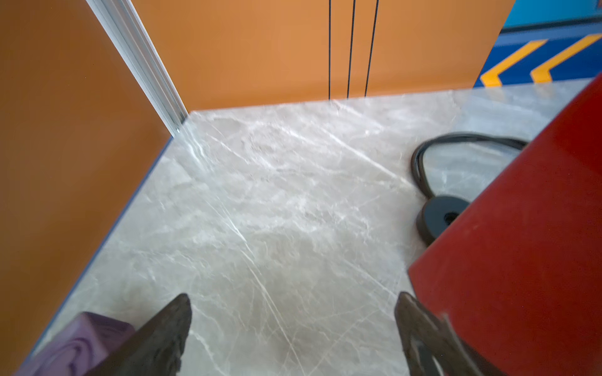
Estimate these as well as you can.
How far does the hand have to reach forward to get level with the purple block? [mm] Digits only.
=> 29
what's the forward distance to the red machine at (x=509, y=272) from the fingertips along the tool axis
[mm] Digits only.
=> 14
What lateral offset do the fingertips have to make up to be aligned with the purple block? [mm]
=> left by 148
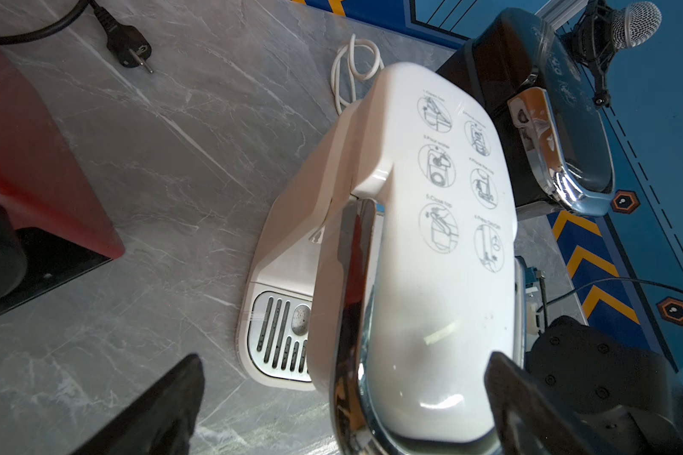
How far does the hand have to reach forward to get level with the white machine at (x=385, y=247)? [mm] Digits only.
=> 38
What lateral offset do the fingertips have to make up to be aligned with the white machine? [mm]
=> right by 16
